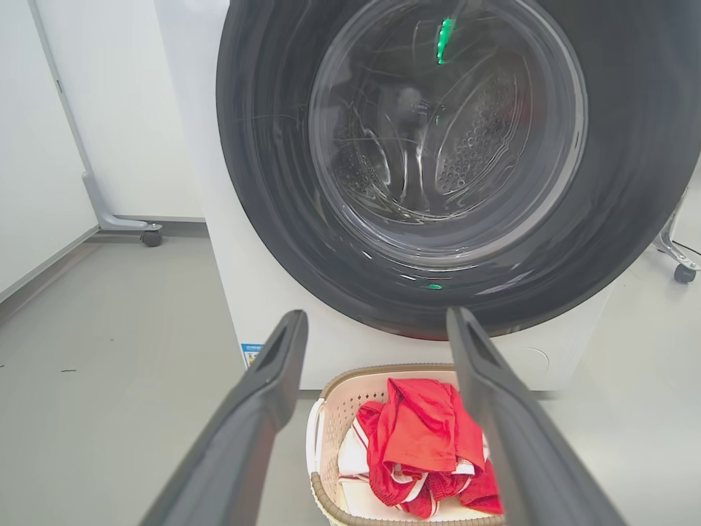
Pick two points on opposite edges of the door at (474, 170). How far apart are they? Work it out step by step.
True size ~ 43.8 cm
Opposite edges: (228, 170), (692, 170)
Size in the image = 692 - 228 = 464 px
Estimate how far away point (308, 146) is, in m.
0.40
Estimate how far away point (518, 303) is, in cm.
40.6
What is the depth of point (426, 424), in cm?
43.5
